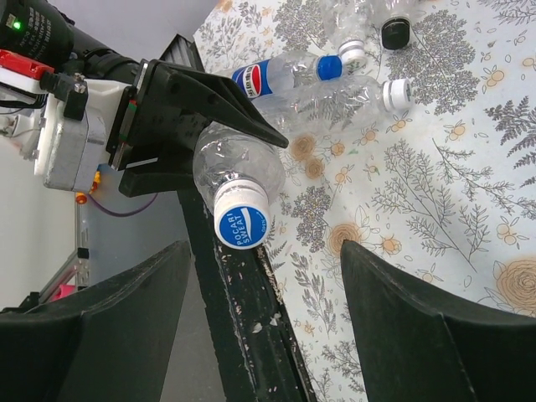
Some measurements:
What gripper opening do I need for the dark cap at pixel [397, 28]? 3.0 cm
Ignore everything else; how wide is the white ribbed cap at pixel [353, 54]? 3.0 cm
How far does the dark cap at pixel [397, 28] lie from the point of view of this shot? 35.9 cm
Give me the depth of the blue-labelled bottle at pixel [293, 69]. 43.9 cm
